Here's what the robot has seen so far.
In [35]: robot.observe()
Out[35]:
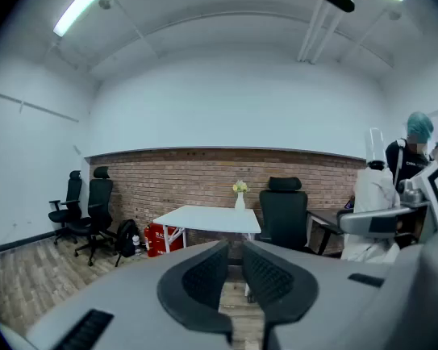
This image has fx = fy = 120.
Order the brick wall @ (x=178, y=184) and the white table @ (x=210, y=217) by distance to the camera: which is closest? the white table
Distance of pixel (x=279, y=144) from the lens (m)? roughly 1.17 metres
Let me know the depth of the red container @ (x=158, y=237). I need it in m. roughly 1.32 metres
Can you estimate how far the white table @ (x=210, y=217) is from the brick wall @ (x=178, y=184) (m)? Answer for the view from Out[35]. roughly 0.68 metres
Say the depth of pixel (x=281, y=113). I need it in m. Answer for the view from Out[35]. roughly 1.17 metres
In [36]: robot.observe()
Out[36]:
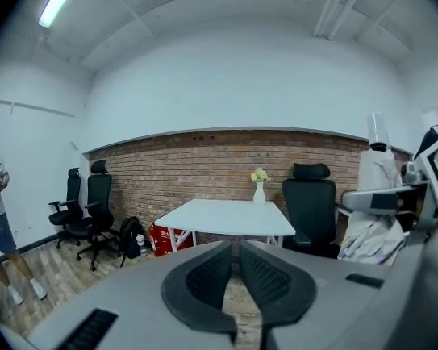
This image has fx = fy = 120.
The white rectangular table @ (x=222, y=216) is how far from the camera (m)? roughly 0.78 metres
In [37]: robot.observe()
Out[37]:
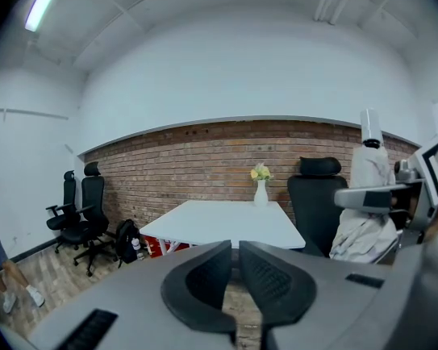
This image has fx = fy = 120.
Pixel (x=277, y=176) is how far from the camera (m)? roughly 0.95 metres
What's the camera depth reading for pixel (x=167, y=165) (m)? roughly 1.19 metres
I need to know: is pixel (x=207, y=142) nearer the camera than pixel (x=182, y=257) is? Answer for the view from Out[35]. no
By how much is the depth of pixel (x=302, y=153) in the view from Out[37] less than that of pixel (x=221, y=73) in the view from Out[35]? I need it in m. 0.41 metres
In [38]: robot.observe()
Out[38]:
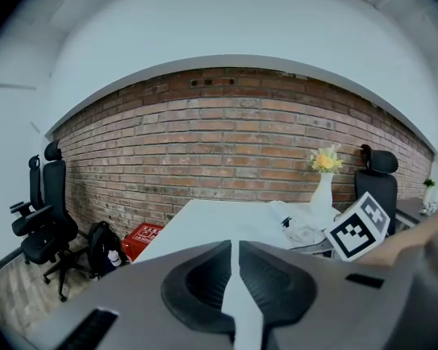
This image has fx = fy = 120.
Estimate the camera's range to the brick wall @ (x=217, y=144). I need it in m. roughly 0.61 metres
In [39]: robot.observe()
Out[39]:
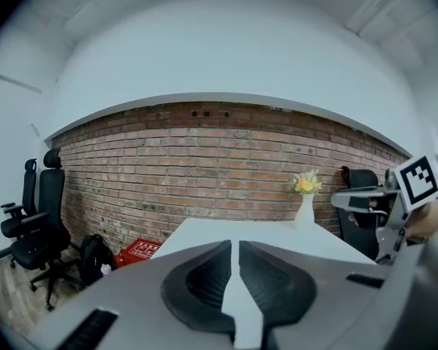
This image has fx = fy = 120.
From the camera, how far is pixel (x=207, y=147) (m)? roughly 0.70 metres
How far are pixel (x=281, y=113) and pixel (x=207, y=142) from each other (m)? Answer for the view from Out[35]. roughly 0.87 metres
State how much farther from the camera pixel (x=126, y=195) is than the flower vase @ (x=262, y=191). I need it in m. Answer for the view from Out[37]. roughly 0.55 metres
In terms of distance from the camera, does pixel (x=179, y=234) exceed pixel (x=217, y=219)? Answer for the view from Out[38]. no
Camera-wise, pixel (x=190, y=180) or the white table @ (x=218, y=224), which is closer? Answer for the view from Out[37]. the white table @ (x=218, y=224)
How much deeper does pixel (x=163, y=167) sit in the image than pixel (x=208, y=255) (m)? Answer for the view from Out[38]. roughly 0.60 metres
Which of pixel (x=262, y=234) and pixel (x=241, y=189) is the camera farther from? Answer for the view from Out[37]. pixel (x=241, y=189)
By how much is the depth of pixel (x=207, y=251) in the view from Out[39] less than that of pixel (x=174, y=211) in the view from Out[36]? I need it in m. 0.80 metres
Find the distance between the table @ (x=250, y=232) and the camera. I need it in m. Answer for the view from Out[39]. roughly 0.55 metres
